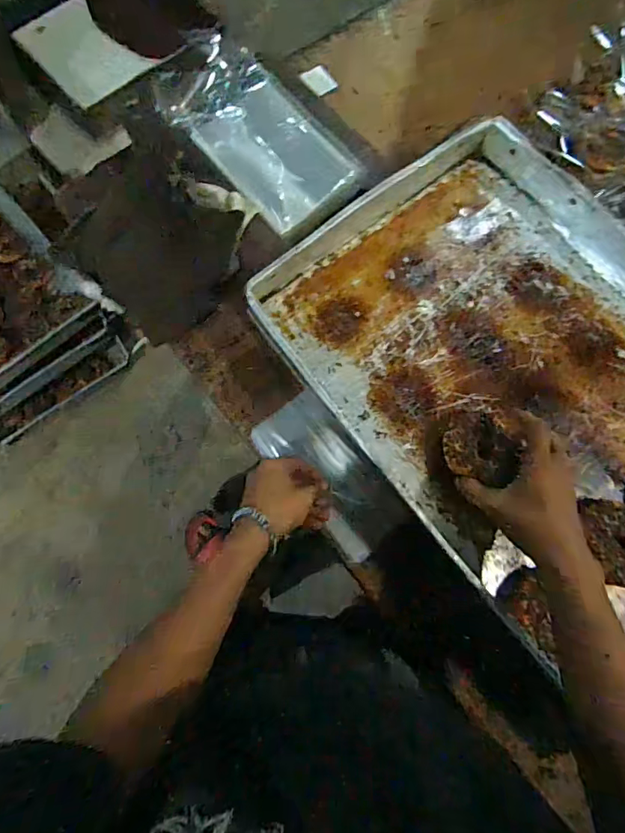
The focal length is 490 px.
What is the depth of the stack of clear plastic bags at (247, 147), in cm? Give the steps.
Edge pixels: (174, 56), (333, 210)
Actual span ≈ 28.6 cm
Span in the image = sqrt((333 - 174)^2 + (210 - 56)^2) = 221 px
Distance = focal length * actual span / span in the image = 490 * 28.6 / 221 = 63.4 cm
